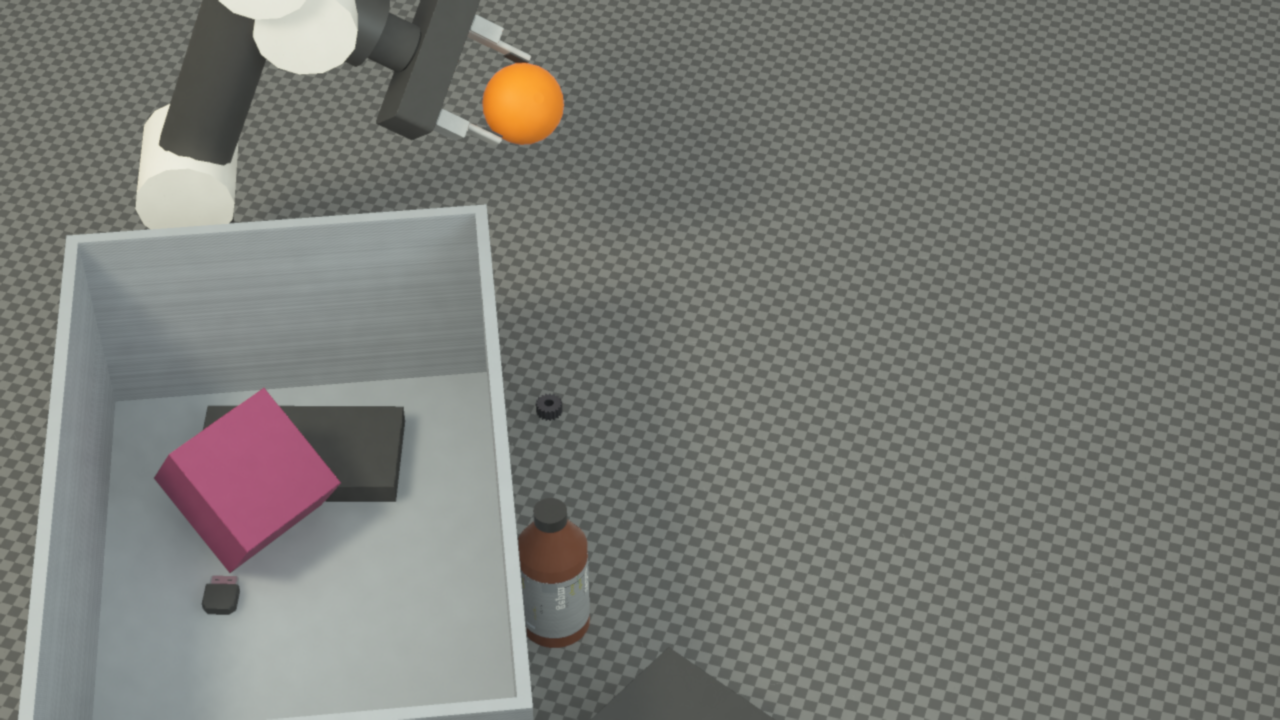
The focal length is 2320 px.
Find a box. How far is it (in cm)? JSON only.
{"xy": [246, 479], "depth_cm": 215.8}
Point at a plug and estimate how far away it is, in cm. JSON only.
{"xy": [221, 595], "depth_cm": 216.4}
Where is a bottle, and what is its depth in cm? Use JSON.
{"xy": [554, 577], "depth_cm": 206.7}
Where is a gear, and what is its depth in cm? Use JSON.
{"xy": [549, 407], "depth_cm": 233.7}
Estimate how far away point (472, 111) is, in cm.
269.0
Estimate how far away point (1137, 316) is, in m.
2.444
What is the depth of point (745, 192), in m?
2.587
